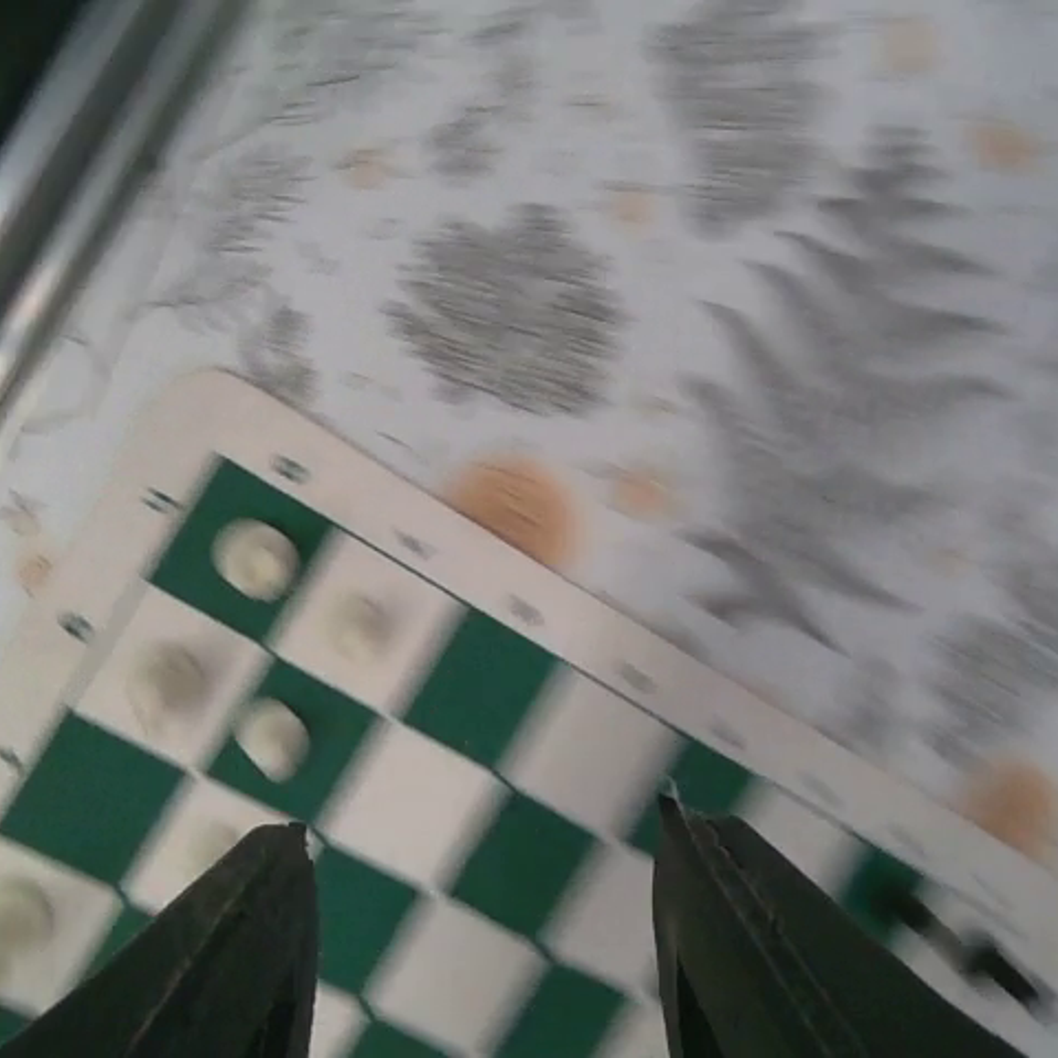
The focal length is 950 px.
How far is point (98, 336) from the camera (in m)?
0.232
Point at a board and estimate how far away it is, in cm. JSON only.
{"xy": [505, 737], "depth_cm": 26.4}
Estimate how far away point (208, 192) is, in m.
0.234
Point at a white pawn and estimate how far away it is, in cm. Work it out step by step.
Position in the image: (272, 732)
Edge pixels: (248, 712), (300, 764)
Size in pixels = √((300 - 248)² + (764 - 712)²) = 74 px
Actual size ≈ 1.9 cm
Distance = focal length × actual size / size in pixels = 950 × 1.9 / 74 = 24.4 cm
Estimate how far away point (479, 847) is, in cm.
26.5
